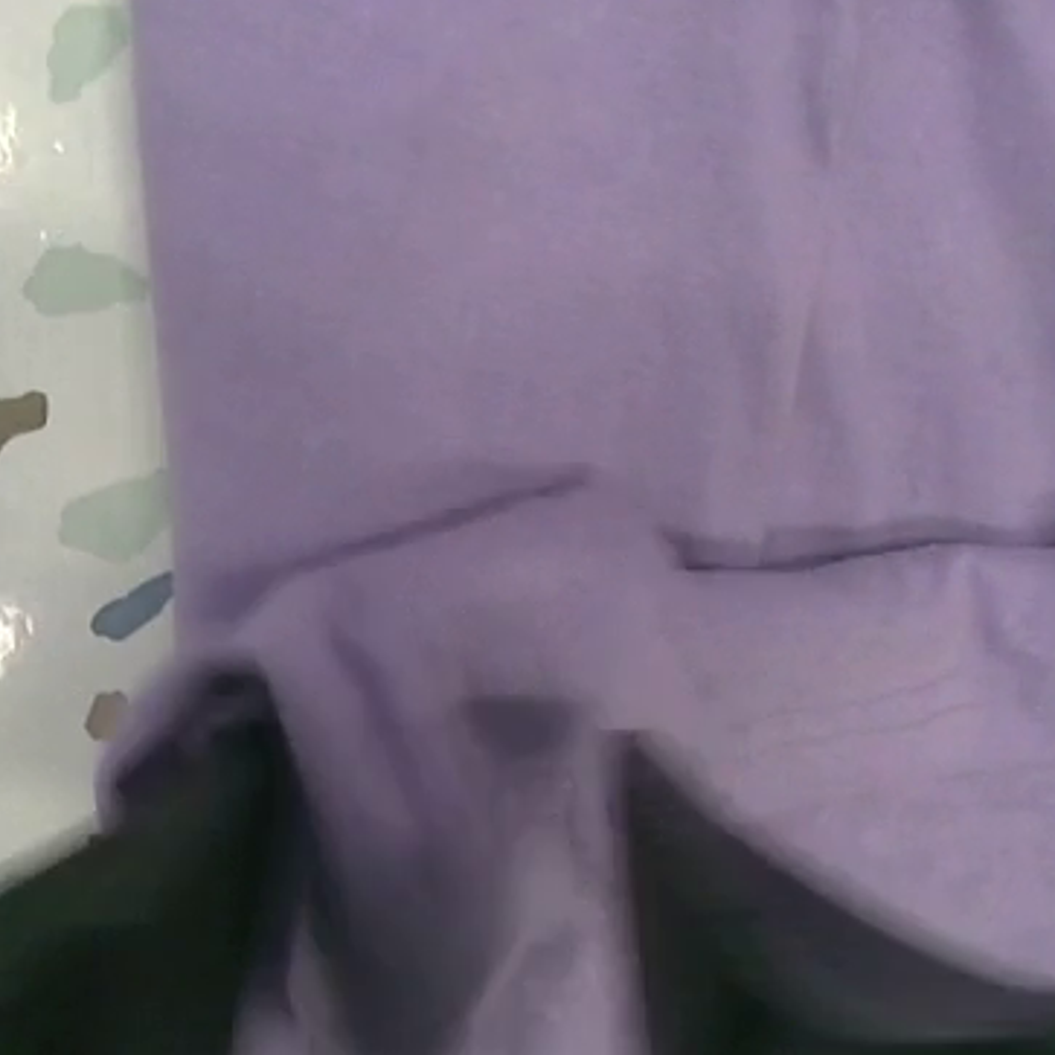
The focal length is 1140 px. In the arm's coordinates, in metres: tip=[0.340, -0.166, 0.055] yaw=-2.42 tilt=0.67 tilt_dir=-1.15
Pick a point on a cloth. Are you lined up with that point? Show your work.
Cloth: pixel (783, 315)
Spot straight below the gripper: (434, 732)
Offset right in the picture ≈ 0.067 m
Offset up in the picture ≈ 0.057 m
Picture right, in the arm's axes = (cos(yaw), sin(yaw)) = (cos(-2.42), sin(-2.42)) = (-0.751, -0.661)
Picture up, in the arm's axes = (-sin(yaw), cos(yaw)) = (0.661, -0.751)
Move = offset right × picture right + offset up × picture up = 0.067 × (-0.751, -0.661) + 0.057 × (0.661, -0.751) = (-0.013, -0.087) m
Goal = tip + move = (0.340, -0.166) + (-0.013, -0.087) = (0.327, -0.253) m
Length of the move = √((-0.013)² + (-0.087)²) = 0.088 m
Lined up (within 0.02 m)? 0.088 ≥ 0.02, so no
